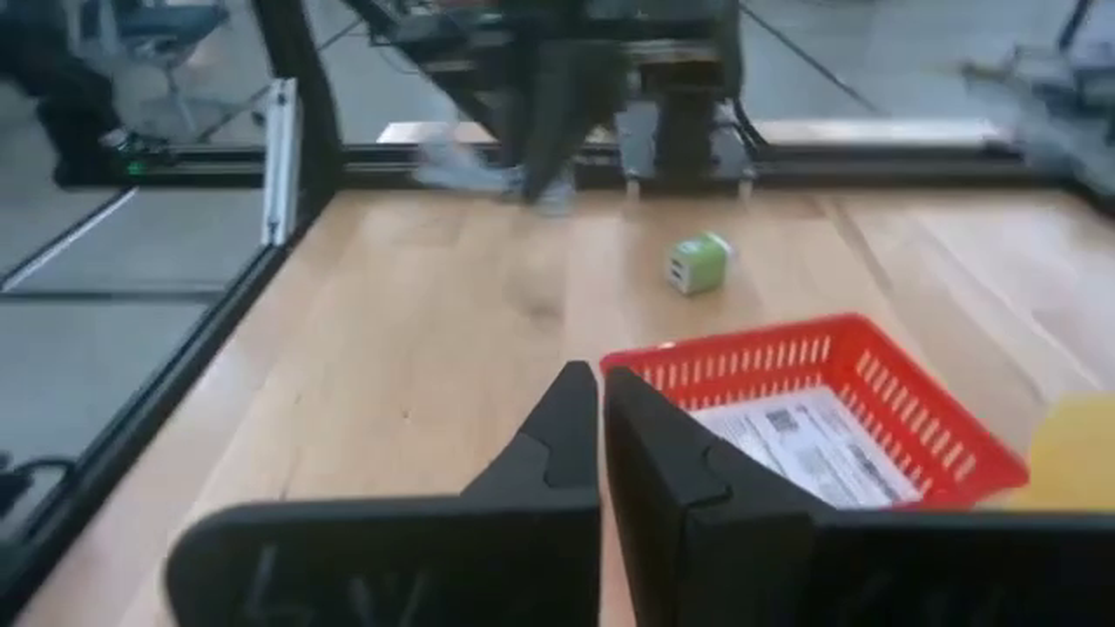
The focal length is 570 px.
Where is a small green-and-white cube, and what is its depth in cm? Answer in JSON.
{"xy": [697, 262], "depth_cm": 40.9}
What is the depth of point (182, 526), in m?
0.273
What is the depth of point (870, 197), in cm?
54.8
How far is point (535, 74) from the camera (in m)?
0.291
